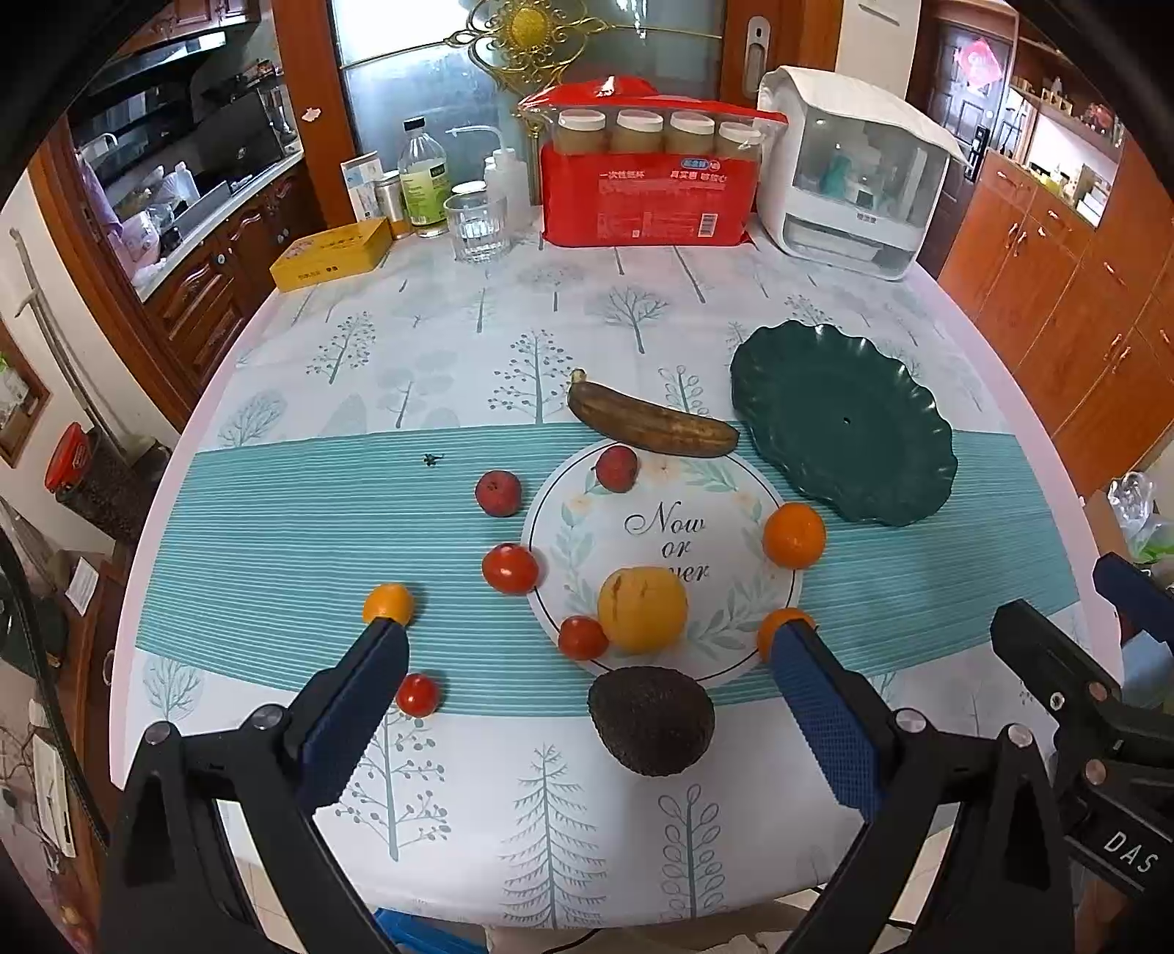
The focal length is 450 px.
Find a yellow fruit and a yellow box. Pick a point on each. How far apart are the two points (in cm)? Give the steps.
Yellow fruit: pixel (642, 614), depth: about 23.9 cm
Yellow box: pixel (352, 249), depth: about 50.4 cm
Difference in the image plane: about 54.5 cm
Depth difference = 50.4 - 23.9 = 26.5 cm
Distance = sqrt(difference in the image plane^2 + depth difference^2) = sqrt(54.5^2 + 26.5^2) = 60.6 cm
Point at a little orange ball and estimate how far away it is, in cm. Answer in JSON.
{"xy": [792, 534], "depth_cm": 28.0}
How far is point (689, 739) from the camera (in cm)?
19.5
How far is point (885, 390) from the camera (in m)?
0.383
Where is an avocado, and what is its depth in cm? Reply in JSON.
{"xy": [650, 713], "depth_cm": 20.3}
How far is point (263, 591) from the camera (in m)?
0.291
